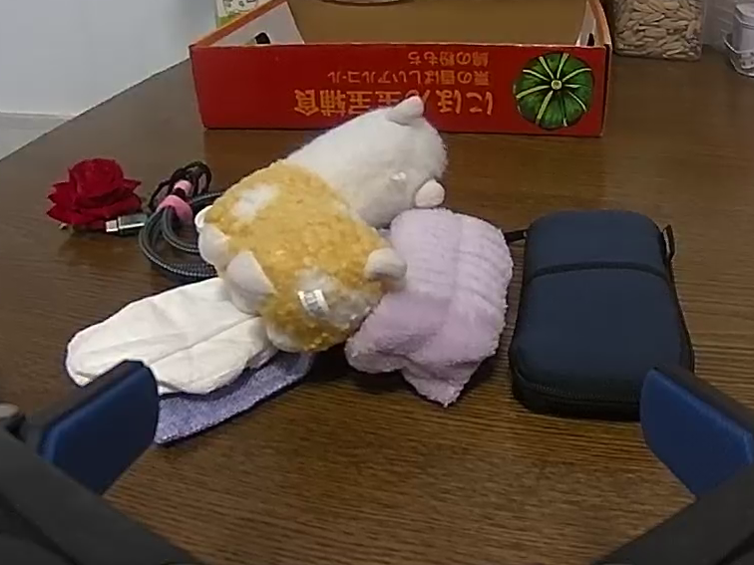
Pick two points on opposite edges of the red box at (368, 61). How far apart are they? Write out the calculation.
Actual size: about 32.4 cm
Endpoints: (189, 58), (608, 65)
Size in the image = sqrt((608 - 189)^2 + (65 - 58)^2) = 419 px
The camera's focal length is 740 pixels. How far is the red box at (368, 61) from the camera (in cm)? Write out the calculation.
Depth = focal length * actual size / size in the image = 740 * 32.4 / 419 = 57.2 cm
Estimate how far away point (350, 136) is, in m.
0.33
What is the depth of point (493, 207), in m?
0.45
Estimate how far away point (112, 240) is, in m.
0.43
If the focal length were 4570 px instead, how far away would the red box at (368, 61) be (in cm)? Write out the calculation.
Depth = focal length * actual size / size in the image = 4570 * 32.4 / 419 = 353.4 cm
